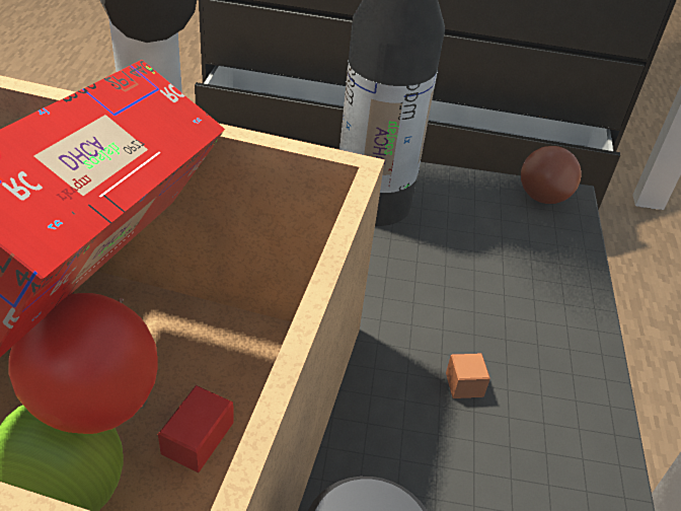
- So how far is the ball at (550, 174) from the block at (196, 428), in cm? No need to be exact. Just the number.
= 42
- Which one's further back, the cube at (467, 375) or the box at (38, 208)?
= cube
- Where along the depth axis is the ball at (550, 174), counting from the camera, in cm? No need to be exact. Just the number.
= 73
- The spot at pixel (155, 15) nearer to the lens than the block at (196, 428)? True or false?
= false
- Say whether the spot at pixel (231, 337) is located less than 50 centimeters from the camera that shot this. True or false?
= false
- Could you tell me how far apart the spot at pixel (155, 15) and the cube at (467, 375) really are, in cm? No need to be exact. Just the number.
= 39
